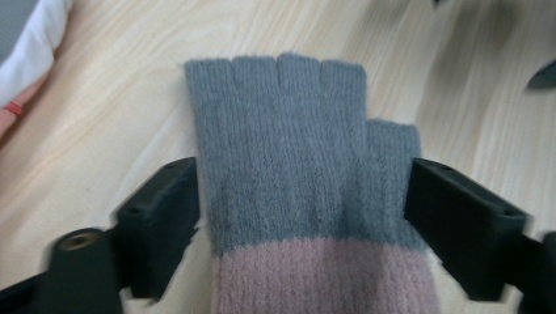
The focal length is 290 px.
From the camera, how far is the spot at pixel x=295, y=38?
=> 17.8 centimeters.
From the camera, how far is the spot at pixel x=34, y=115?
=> 14.2 centimeters.
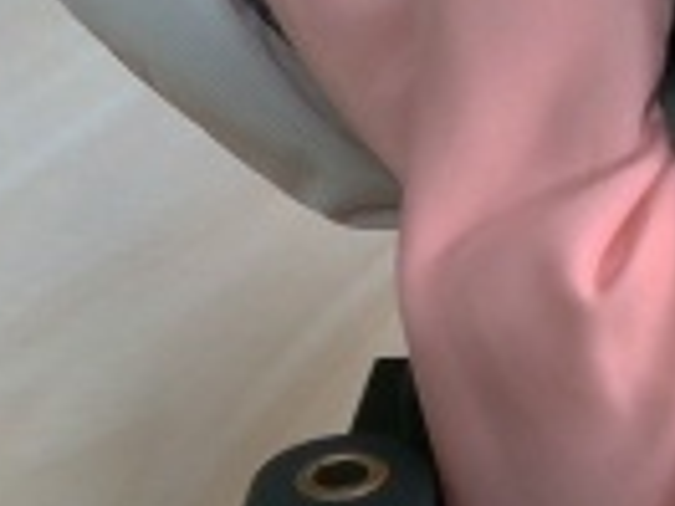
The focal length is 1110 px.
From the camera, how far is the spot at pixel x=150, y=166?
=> 24.6 centimeters.
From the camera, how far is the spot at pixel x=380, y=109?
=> 8.3 centimeters.
